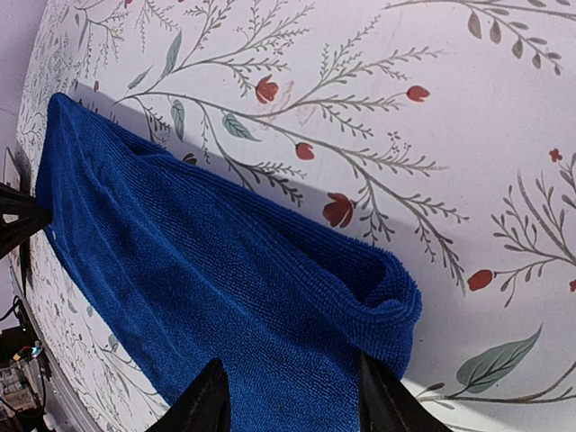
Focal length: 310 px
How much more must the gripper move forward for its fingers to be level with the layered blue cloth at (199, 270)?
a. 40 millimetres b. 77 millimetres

a. 40 millimetres

